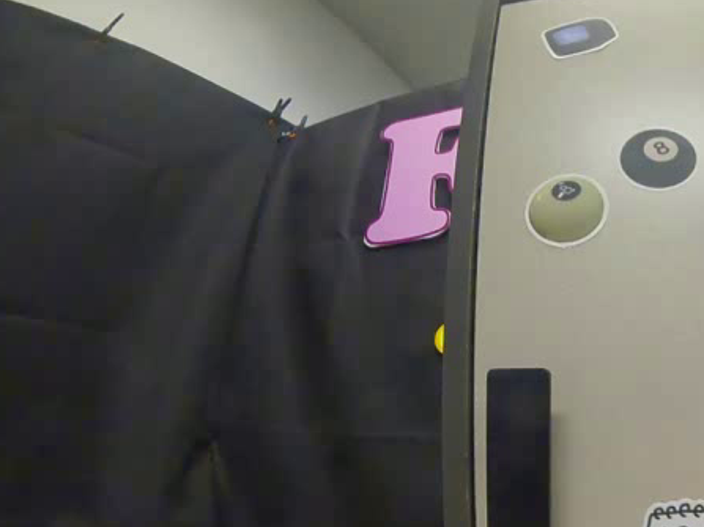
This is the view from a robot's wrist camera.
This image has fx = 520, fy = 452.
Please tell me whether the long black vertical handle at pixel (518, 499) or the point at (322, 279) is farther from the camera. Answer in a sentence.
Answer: That's the point at (322, 279).
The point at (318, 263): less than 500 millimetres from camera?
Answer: No.
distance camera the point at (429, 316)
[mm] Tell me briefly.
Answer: Roughly 816 millimetres from the viewpoint.
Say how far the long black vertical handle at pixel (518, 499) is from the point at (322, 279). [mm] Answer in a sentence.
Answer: It comes to 819 millimetres.
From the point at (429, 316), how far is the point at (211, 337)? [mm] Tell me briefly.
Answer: About 580 millimetres apart.
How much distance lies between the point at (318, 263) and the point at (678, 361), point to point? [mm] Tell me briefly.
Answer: 865 millimetres
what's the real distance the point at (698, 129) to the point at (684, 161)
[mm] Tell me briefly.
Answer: approx 28 millimetres
